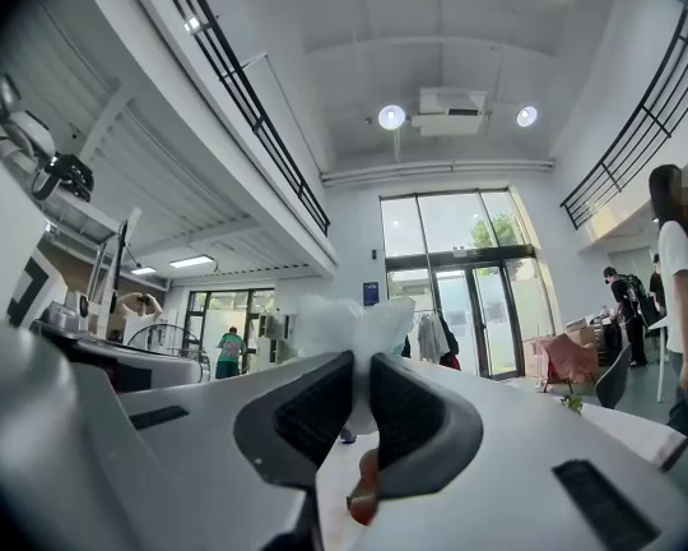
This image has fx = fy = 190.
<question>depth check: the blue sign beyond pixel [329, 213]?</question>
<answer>No</answer>
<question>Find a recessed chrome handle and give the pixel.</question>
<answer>No recessed chrome handle in this image</answer>
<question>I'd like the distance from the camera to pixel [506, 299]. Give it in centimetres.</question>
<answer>Roughly 320 centimetres</answer>
